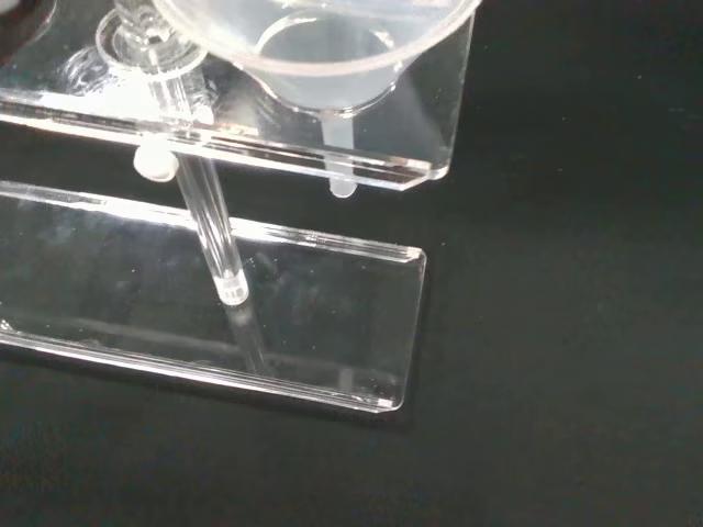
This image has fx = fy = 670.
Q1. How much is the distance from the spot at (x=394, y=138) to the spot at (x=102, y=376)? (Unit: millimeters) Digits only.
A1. 229

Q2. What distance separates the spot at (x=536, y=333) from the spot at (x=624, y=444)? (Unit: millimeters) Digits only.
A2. 69

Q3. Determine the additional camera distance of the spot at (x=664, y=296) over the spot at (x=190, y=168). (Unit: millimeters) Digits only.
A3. 103

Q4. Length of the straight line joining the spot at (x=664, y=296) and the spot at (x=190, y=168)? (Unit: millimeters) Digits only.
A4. 266

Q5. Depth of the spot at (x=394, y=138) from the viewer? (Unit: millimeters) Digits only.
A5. 200

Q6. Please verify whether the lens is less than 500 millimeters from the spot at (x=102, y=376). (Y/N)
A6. Y

